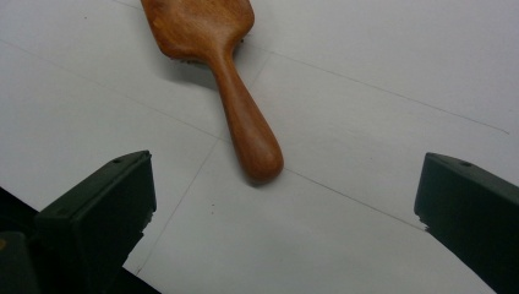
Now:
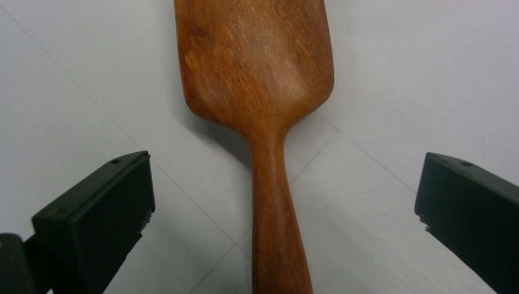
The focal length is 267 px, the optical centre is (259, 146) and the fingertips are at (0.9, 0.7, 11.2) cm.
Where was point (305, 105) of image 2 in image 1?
[238, 29]
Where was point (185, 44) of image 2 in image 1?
[151, 15]
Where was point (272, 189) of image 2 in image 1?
[230, 81]
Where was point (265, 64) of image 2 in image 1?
[205, 10]
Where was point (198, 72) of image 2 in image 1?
[164, 27]
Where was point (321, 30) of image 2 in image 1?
out of view
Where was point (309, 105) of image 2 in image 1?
[241, 29]
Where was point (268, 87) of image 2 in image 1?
[210, 22]
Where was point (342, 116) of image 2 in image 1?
[272, 44]
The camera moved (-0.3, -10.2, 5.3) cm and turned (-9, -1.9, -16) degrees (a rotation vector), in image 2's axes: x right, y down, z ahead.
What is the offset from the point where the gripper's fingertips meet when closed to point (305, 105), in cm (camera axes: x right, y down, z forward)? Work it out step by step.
In image 1: (238, 29)
Lens distortion: small
With the camera's turn undone = (238, 29) rotated by (9, 1.9, 16) degrees = (287, -25)
Parallax in y = -25 − 105 = -130 px
Pixels from centre = -25 − 146 = -171 px
Depth = (focal length × move down − pixels from centre × move ahead) ÷ parallax = (267 × (-10.2) − (-171) × 5.3) ÷ (-130) = (-2723.4 − (-906.3)) ÷ (-130) = -1817.1 ÷ (-130) = 14.0 cm
Right of the camera = (x − centre x) × depth ÷ focal length = (305 − 259) × 14.0 ÷ 267 = 2.4 cm
Down from the camera = (y − centre y) × depth ÷ focal length = (105 − 146) × 14.0 ÷ 267 = -2.1 cm
From the fingertips = (right, down, depth) − fingertips = (2.4, -2.1, 14.0) − (0.9, 0.7, 11.2) = (1.5, -2.8, 2.8) cm
Between the fingers? no
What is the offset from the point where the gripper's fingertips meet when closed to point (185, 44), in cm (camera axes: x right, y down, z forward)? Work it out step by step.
In image 1: (151, 15)
Lens distortion: small
With the camera's turn undone = (151, 15) rotated by (9, 1.9, 16) degrees = (200, -67)
Parallax in y = -67 − 44 = -111 px
Pixels from centre = -67 − 146 = -213 px
Depth = (focal length × move down − pixels from centre × move ahead) ÷ parallax = (267 × (-10.2) − (-213) × 5.3) ÷ (-111) = (-2723.4 − (-1128.9)) ÷ (-111) = -1594.5 ÷ (-111) = 14.4 cm
Right of the camera = (x − centre x) × depth ÷ focal length = (185 − 259) × 14.4 ÷ 267 = -4.0 cm
Down from the camera = (y − centre y) × depth ÷ focal length = (44 − 146) × 14.4 ÷ 267 = -5.5 cm
From the fingertips = (right, down, depth) − fingertips = (-4.0, -5.5, 14.4) − (0.9, 0.7, 11.2) = (-4.9, -6.2, 3.2) cm
Between the fingers? no
